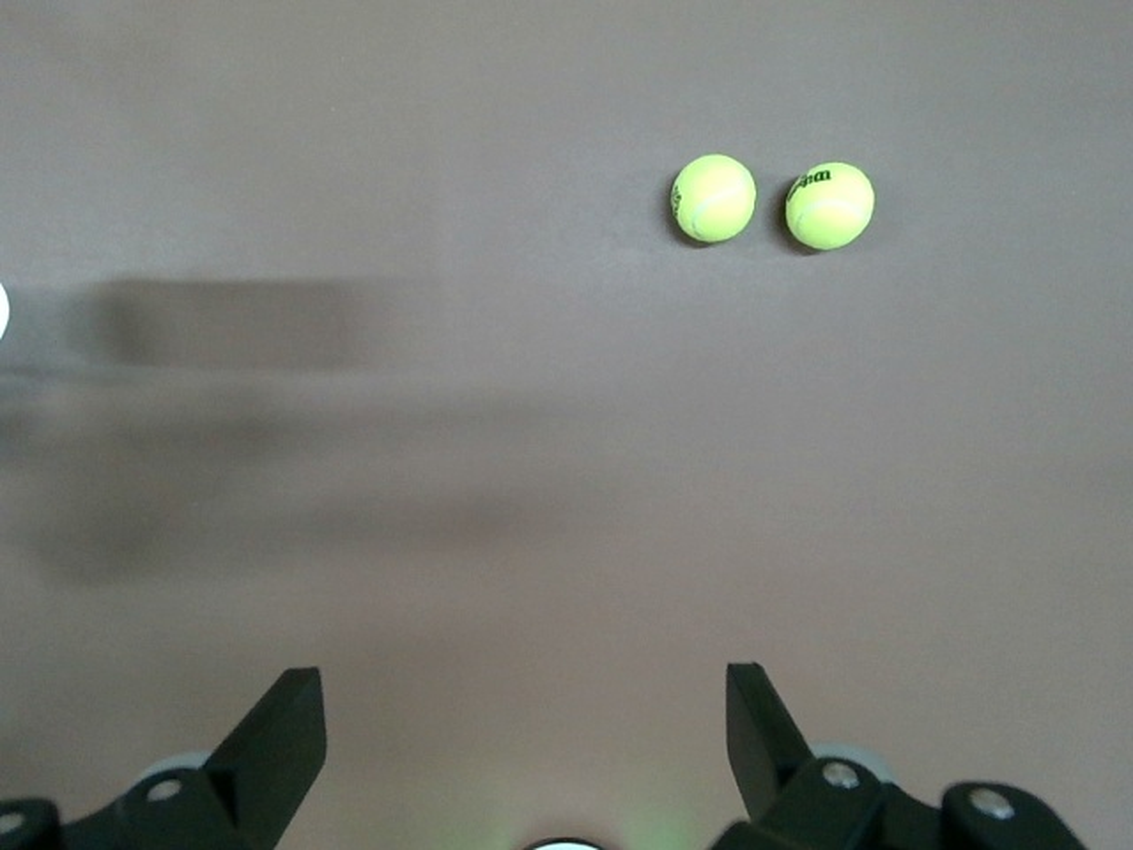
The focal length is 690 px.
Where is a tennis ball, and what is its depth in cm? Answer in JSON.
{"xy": [714, 186], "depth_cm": 53.1}
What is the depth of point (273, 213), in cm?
59.7
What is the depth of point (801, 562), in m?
0.649
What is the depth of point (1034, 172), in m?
0.582
